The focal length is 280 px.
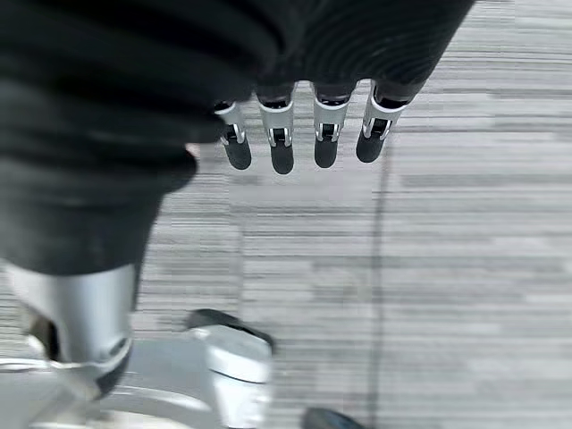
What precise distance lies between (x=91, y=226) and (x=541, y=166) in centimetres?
80.1

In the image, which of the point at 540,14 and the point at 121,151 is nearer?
the point at 121,151

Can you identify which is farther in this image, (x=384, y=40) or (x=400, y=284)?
(x=400, y=284)

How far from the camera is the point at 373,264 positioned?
0.575 metres

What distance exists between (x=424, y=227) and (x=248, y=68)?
605 mm

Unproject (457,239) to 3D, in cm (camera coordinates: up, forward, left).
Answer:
(-2.3, 57.2, -37.3)

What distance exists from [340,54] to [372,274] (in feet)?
1.815

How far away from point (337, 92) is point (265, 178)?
0.507 meters

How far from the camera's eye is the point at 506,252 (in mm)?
562

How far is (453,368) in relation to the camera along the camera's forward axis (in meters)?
0.536

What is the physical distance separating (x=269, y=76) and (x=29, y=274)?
3.91 inches

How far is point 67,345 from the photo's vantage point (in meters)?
0.130

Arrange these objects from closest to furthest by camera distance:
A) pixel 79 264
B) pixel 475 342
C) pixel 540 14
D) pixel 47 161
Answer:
1. pixel 47 161
2. pixel 79 264
3. pixel 475 342
4. pixel 540 14

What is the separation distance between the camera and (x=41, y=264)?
0.091 m

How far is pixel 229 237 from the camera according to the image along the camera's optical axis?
605 millimetres

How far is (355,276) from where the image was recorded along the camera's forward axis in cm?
57.4

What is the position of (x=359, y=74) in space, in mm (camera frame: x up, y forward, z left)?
(44, 81, -25)

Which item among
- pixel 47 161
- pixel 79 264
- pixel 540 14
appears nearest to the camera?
pixel 47 161

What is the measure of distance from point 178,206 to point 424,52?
0.600 metres

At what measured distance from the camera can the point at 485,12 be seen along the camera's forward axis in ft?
2.133

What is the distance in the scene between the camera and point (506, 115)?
0.607 m

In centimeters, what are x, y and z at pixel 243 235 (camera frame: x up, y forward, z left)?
(-1.7, 60.3, 6.1)

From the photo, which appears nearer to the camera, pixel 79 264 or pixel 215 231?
pixel 79 264
